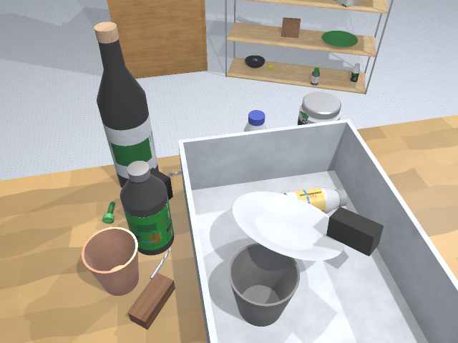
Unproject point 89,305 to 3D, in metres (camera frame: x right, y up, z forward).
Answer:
(-0.202, -0.194, 0.575)

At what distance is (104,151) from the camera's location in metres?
1.990

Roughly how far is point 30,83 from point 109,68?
2157 mm

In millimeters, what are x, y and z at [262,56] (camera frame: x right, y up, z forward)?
(229, 777, 2670)

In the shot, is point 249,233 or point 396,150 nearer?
point 249,233

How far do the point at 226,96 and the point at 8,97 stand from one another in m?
1.275

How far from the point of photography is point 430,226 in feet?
2.225

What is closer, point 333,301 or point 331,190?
point 333,301

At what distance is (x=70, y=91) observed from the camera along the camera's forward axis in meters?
2.368

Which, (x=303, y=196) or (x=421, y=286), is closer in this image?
(x=421, y=286)

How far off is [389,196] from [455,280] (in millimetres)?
148

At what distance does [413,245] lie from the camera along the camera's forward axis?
538 mm

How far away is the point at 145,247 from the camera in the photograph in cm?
62.1

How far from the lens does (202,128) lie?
6.959ft

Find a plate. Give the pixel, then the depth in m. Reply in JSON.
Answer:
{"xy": [286, 225], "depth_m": 0.585}

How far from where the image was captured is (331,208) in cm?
66.9

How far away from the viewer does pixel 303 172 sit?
75.7cm
